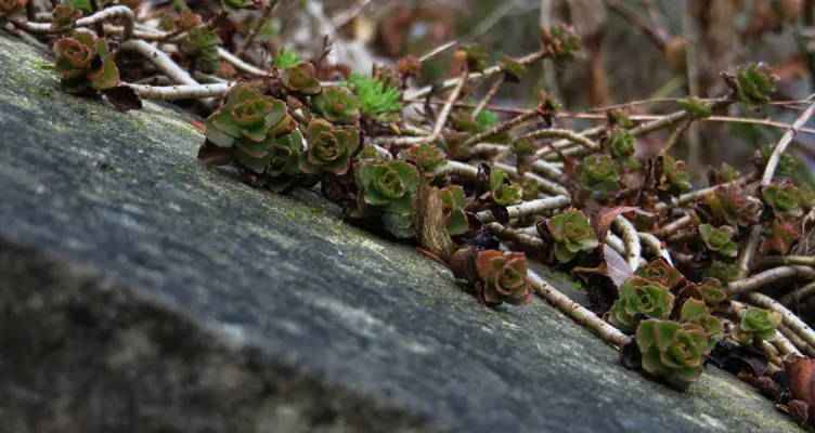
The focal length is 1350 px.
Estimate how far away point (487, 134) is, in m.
0.476
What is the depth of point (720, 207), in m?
0.430
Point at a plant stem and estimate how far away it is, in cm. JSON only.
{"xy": [577, 311], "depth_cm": 36.7}
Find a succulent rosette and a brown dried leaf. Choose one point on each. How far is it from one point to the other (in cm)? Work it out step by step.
Succulent rosette: at (245, 118), depth ≈ 34.5 cm
Brown dried leaf: at (432, 222), depth ≈ 36.8 cm
Offset across the image ≈ 5.5 cm
Depth offset = 36.8 − 34.5 = 2.3 cm
Distance = √(offset across the image² + depth offset²) = √(5.5² + 2.3²) = 6.0 cm
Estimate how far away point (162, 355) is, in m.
0.246
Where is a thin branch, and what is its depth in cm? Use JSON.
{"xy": [473, 76], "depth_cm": 51.5}
